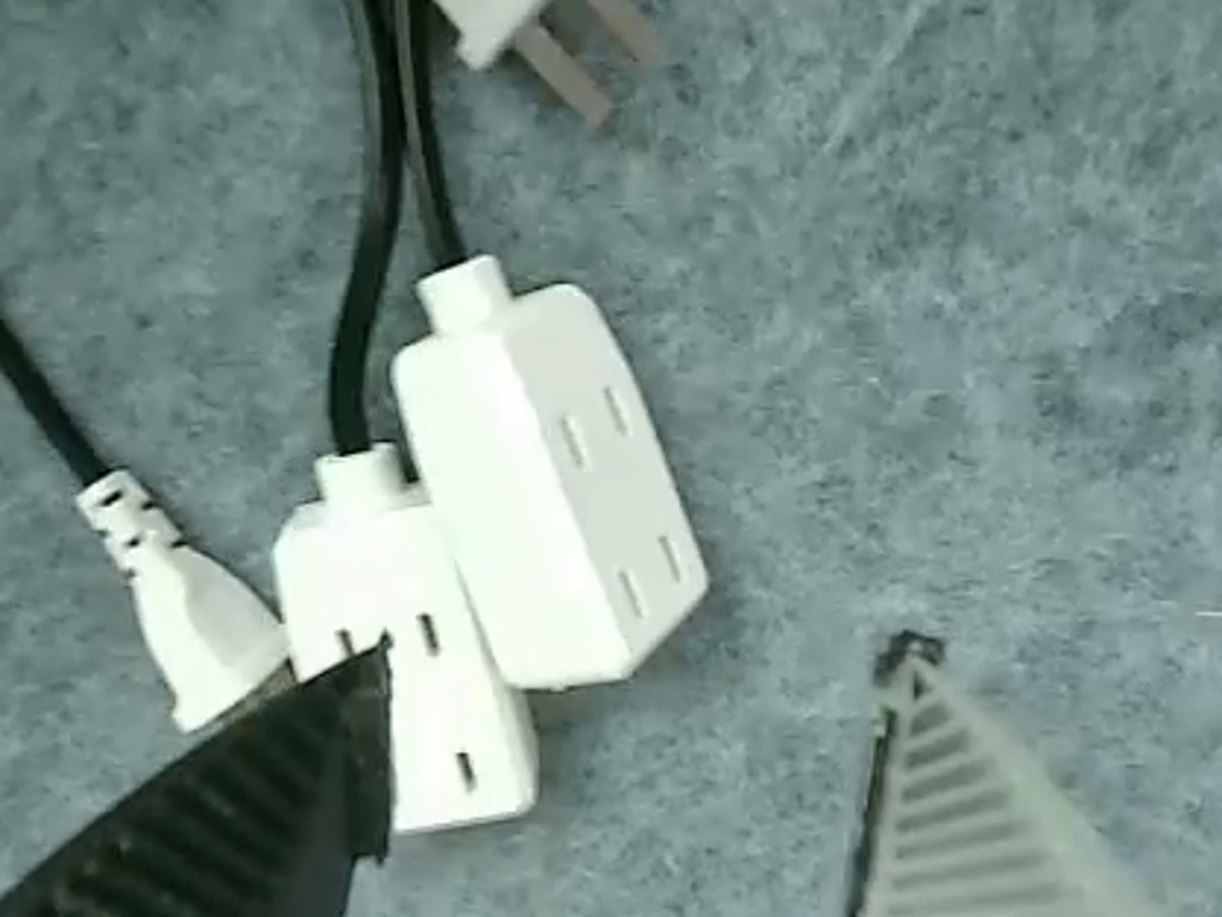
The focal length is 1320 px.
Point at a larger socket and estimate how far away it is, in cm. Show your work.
Position in the image: (549, 487)
Edges: (457, 263), (630, 671)
Size in the image = √((630 − 457)² + (671 − 263)²) = 443 px
Real size ≈ 5.7 cm
Depth = focal length × real size / size in the image = 1320 × 5.7 / 443 = 17.0 cm
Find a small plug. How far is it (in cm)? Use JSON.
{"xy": [189, 631], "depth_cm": 19.2}
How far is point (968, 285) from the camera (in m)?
0.180
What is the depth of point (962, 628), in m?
0.195
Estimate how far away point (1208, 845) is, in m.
0.202
